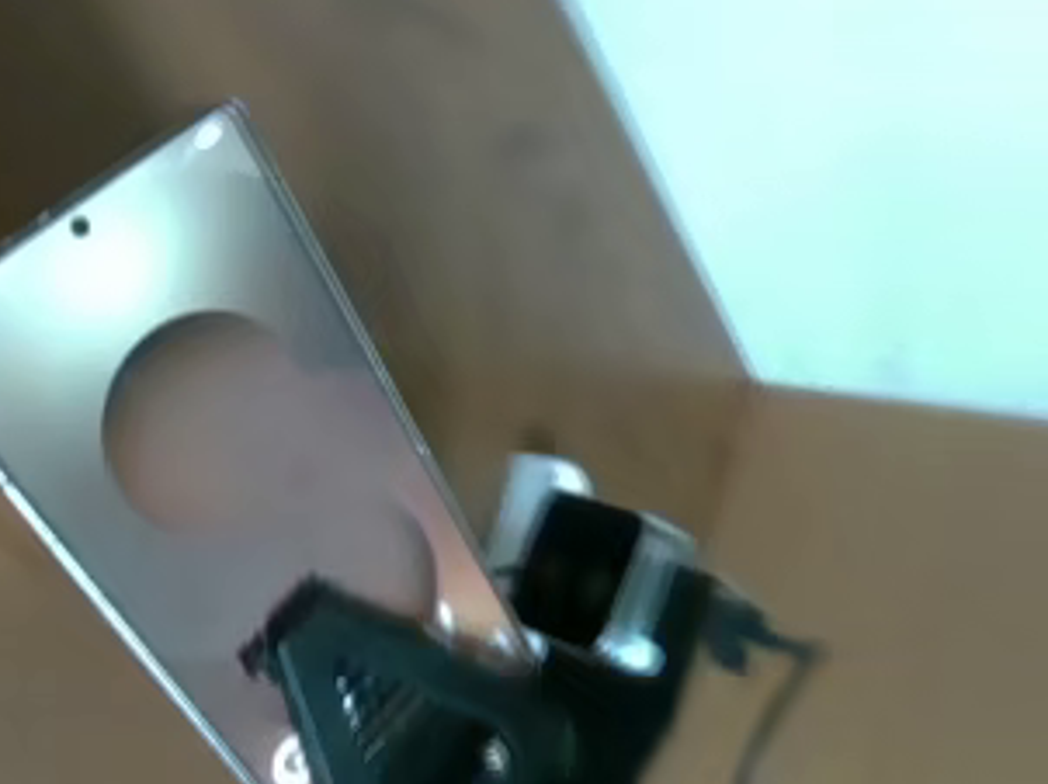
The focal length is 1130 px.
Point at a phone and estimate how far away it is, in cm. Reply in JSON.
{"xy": [147, 365], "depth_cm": 21.1}
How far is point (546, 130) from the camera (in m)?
0.588
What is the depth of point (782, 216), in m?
0.735
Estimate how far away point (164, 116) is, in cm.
35.7
